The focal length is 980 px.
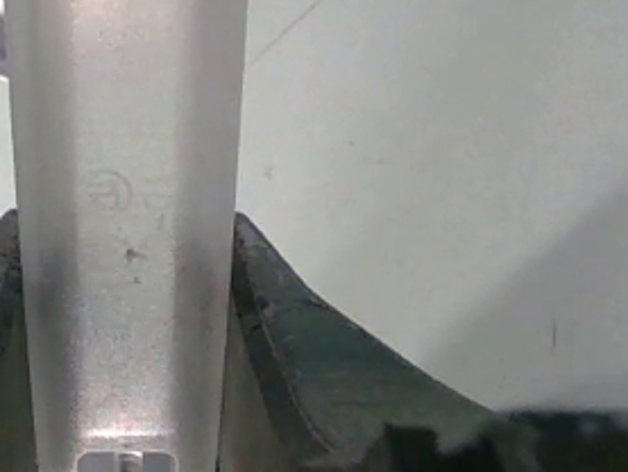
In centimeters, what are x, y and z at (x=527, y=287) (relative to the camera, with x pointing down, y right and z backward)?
(1.5, 6.6, -33.8)

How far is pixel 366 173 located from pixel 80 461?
0.190 metres

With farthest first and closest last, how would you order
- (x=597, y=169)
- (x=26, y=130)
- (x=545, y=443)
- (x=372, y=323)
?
(x=372, y=323) → (x=597, y=169) → (x=26, y=130) → (x=545, y=443)

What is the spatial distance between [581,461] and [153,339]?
8.1cm

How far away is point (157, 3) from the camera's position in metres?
0.090

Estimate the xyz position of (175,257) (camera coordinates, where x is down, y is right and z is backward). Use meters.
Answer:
(0.002, -0.015, -0.107)

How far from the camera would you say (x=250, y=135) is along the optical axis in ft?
0.945

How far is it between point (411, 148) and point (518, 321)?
0.274 ft

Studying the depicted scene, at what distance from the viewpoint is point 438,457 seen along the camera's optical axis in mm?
42

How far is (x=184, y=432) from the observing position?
12.2cm

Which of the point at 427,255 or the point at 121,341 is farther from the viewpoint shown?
the point at 427,255

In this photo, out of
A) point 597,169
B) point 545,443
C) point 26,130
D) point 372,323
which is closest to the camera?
point 545,443

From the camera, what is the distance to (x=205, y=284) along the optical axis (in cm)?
11.1

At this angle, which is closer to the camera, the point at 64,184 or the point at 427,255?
the point at 64,184

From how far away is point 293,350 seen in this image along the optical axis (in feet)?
0.307

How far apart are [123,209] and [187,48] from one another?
0.020m

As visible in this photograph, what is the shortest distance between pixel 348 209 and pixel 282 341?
0.216 meters

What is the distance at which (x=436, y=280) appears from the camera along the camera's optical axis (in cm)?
33.3

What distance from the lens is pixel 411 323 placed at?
345 millimetres

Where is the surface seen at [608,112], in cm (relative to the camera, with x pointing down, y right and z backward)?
(-3.6, 8.2, -29.4)

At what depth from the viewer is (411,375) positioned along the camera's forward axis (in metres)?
0.091
